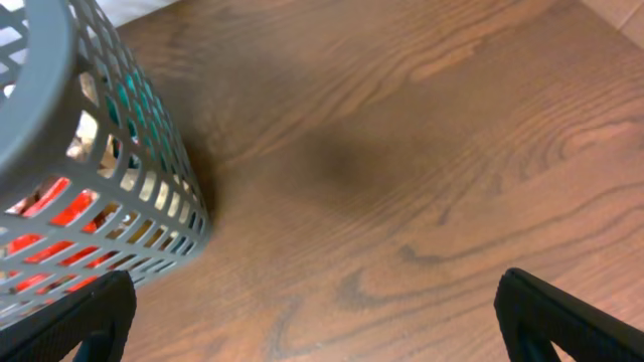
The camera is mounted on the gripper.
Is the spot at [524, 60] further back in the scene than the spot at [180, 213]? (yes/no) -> yes
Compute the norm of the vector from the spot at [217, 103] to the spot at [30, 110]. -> approx. 13.9 in
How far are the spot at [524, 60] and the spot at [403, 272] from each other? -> approx. 12.9 in
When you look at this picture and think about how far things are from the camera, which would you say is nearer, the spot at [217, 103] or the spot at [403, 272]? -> the spot at [403, 272]
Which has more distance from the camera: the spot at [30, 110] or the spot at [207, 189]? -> the spot at [207, 189]
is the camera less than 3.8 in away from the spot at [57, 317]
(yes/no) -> yes
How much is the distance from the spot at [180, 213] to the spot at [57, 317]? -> approx. 9.1 in
